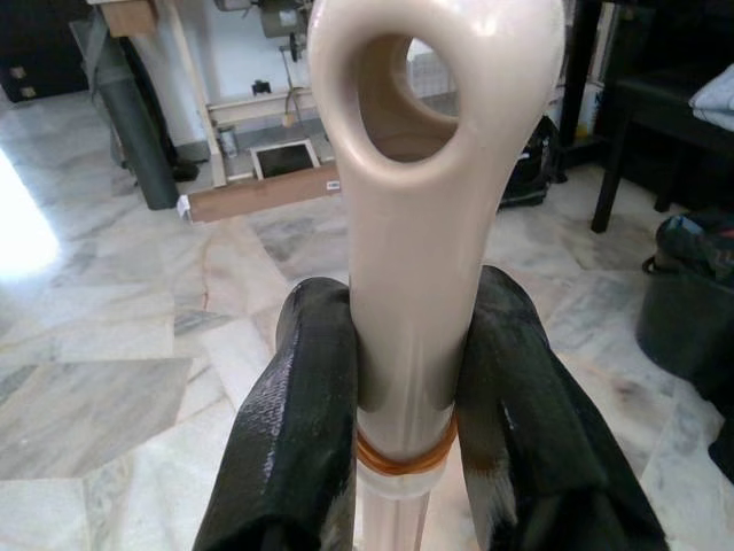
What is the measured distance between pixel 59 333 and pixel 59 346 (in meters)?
0.06

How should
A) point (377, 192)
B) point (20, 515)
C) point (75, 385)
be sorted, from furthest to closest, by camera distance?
point (75, 385) → point (20, 515) → point (377, 192)

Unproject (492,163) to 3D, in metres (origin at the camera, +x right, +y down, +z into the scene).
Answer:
(0.016, -0.015, 0.062)

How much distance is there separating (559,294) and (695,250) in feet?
1.24

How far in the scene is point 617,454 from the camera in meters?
0.07

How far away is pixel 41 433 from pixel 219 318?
455 mm

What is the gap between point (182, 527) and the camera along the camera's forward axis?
0.84 m

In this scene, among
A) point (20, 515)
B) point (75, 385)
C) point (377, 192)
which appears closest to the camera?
point (377, 192)

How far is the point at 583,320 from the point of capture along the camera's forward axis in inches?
45.56

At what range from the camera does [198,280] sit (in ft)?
4.61

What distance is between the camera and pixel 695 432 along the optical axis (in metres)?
0.90

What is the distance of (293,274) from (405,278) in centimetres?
135.0

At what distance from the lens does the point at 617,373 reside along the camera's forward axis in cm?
102.4

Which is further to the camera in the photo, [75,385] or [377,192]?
[75,385]

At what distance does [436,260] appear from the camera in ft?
0.22

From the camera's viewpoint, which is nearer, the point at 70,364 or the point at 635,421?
the point at 635,421

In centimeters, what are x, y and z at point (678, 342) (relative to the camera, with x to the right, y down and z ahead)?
(62.8, 13.8, 95.7)

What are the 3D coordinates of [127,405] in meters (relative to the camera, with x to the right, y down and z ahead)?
(-0.551, 0.294, 1.053)

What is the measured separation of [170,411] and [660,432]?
101.3 centimetres

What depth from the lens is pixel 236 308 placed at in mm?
1294

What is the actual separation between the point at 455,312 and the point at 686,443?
41.28 inches

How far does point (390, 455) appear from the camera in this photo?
0.10 meters

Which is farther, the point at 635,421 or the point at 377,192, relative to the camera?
the point at 635,421
